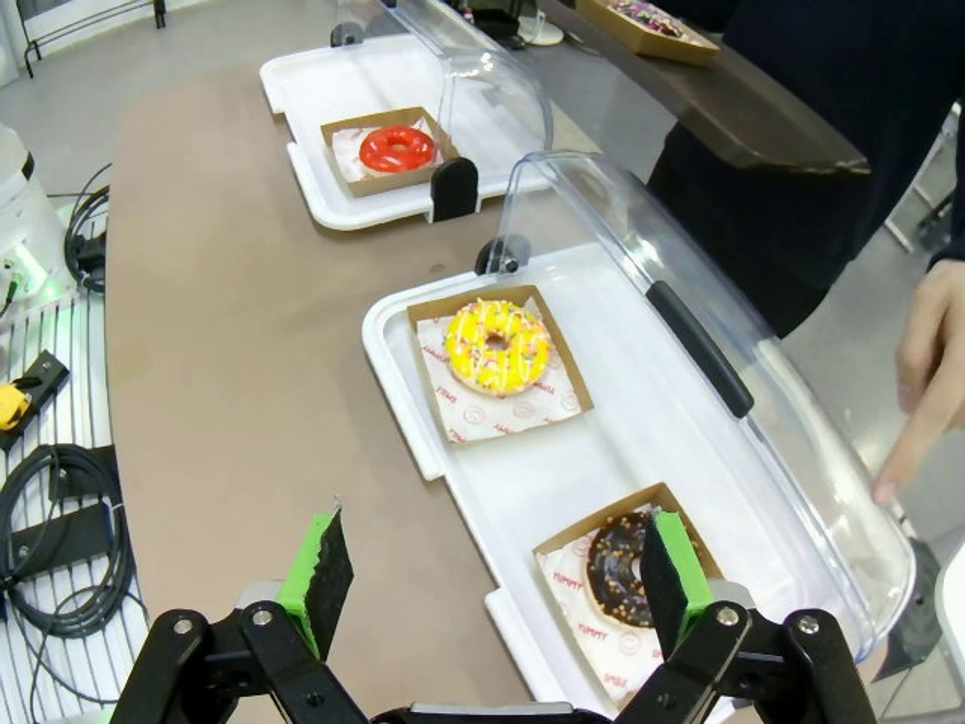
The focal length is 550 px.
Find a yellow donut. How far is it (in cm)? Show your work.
Pixel: (498, 346)
Edges: (450, 324), (543, 370)
Span in the image = √((543 - 450)² + (370 - 324)²) = 104 px
True span ≈ 9.2 cm
Depth = focal length · true span / span in the image = 550 · 9.2 / 104 = 48.7 cm
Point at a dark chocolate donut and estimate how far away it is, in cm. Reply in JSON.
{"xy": [618, 542], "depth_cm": 38.8}
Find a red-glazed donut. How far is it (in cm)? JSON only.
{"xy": [394, 150], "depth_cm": 60.9}
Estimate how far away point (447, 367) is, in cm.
48.2
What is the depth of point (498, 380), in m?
0.462
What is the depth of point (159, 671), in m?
0.071
